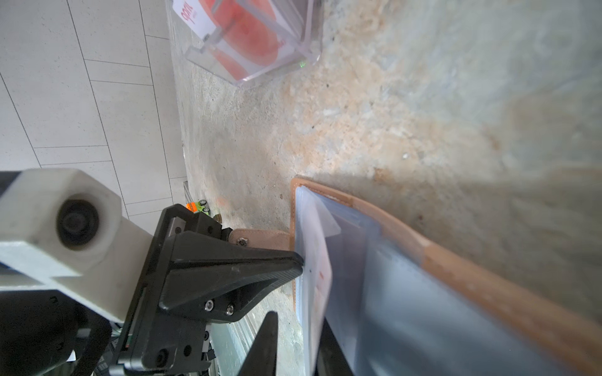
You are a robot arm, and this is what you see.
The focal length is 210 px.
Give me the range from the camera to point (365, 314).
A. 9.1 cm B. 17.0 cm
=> A. 9.1 cm
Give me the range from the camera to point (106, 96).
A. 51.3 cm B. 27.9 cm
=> A. 51.3 cm
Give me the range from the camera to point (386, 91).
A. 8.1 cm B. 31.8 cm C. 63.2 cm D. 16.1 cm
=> A. 8.1 cm
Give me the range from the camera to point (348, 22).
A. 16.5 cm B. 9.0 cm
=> B. 9.0 cm
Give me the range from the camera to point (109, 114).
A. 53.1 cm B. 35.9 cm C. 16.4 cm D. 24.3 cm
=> A. 53.1 cm
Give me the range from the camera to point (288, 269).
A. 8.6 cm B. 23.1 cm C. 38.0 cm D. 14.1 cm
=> D. 14.1 cm
